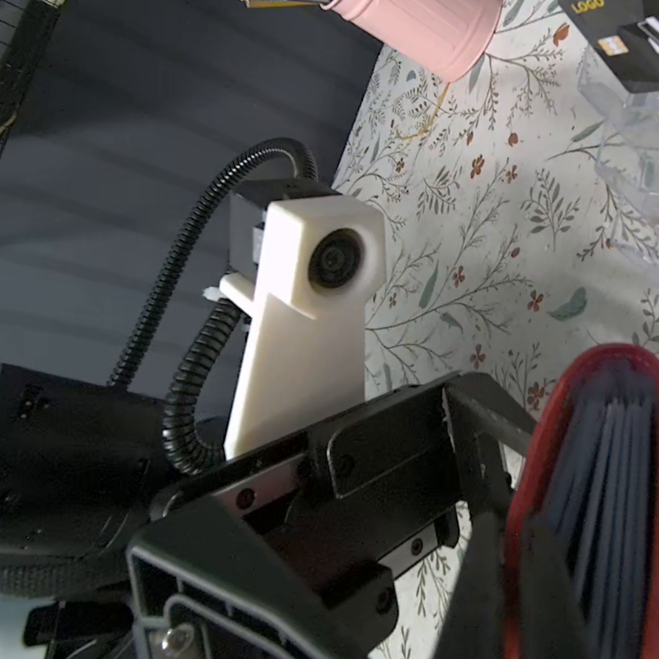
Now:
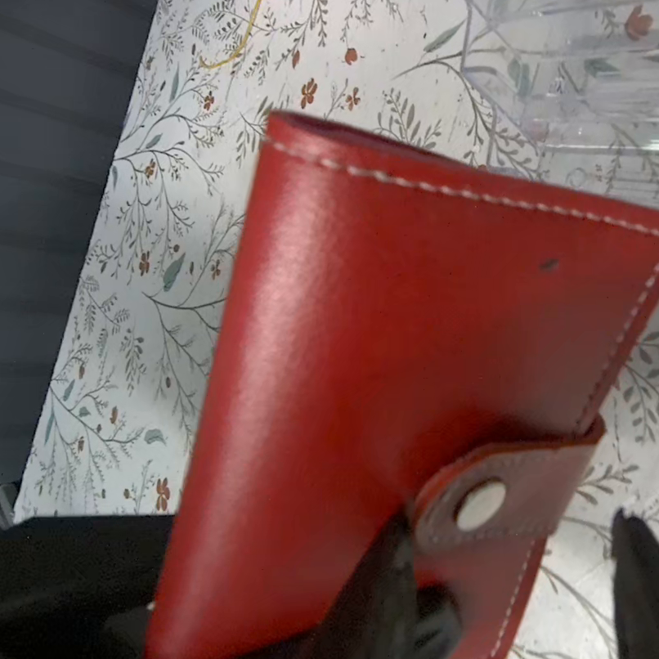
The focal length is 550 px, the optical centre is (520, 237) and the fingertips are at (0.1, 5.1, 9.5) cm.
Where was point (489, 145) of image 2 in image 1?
[617, 222]
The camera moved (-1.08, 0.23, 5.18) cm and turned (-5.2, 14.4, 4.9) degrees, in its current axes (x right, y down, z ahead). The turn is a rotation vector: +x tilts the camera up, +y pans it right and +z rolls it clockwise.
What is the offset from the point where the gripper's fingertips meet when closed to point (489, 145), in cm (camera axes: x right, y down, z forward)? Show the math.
Same point in image 1: (617, 222)
Lens distortion: small, but non-square pixels can throw off triangulation
Depth by eye ≈ 23.6 cm
Right of the camera ≈ -1.3 cm
Down from the camera ≈ -3.7 cm
Offset = (right, down, depth) − fingertips = (-1.3, -3.7, 23.6) − (0.1, 5.1, 9.5) = (-1.4, -8.8, 14.1) cm
Between the fingers? no
